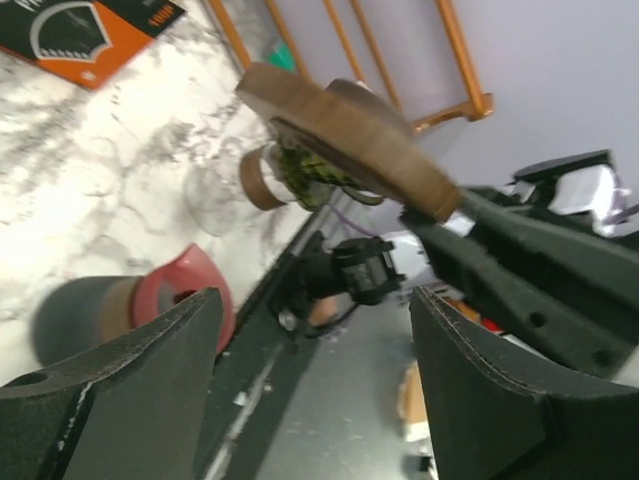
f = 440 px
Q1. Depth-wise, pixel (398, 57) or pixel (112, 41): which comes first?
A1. pixel (112, 41)

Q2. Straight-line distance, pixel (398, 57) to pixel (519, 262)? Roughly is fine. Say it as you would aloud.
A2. six hundred nine millimetres

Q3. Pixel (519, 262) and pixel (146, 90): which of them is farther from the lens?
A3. pixel (146, 90)

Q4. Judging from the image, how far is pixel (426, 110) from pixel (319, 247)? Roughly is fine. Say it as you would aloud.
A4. three hundred eight millimetres

